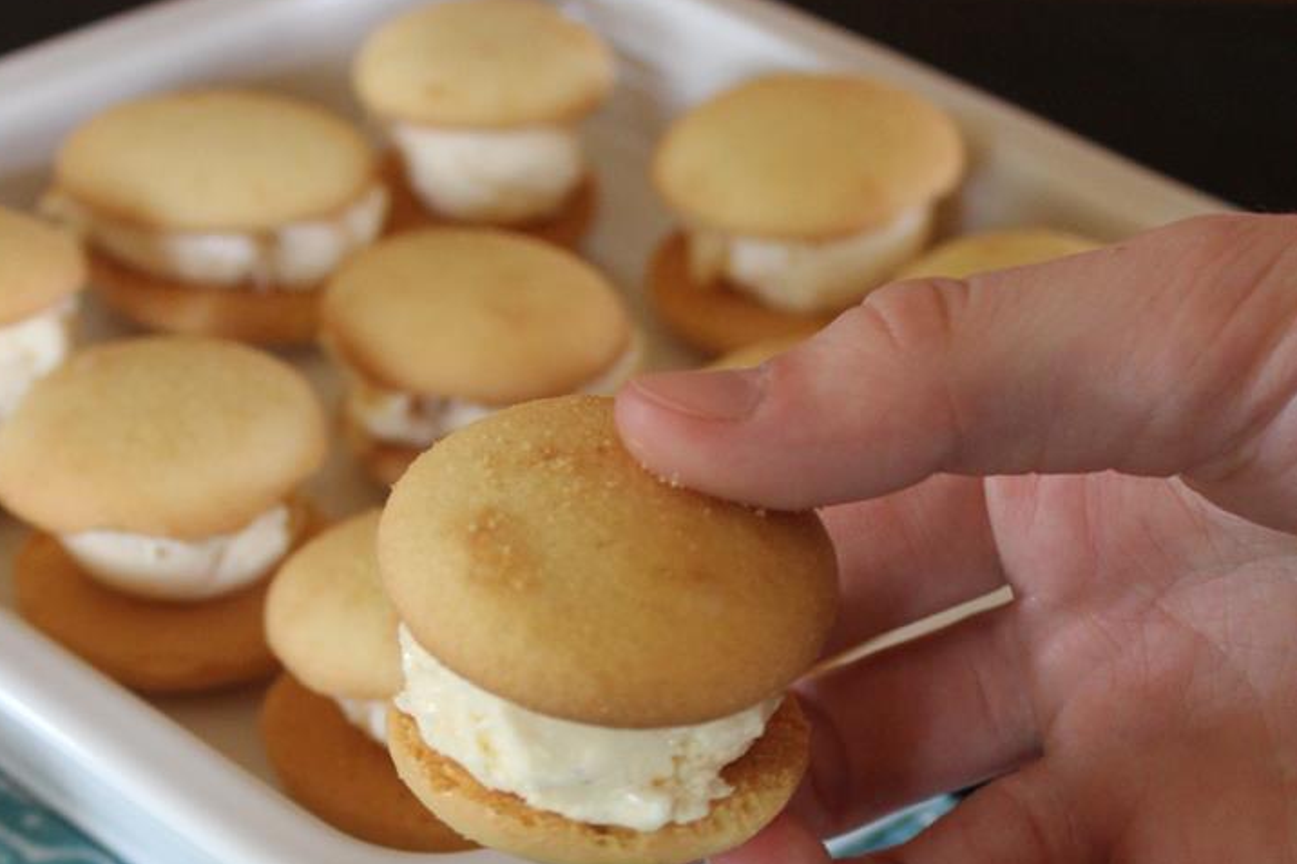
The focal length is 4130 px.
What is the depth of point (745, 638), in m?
0.473
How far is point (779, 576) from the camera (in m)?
0.480
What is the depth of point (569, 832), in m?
0.493
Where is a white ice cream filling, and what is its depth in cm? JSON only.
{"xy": [576, 748], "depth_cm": 48.9}
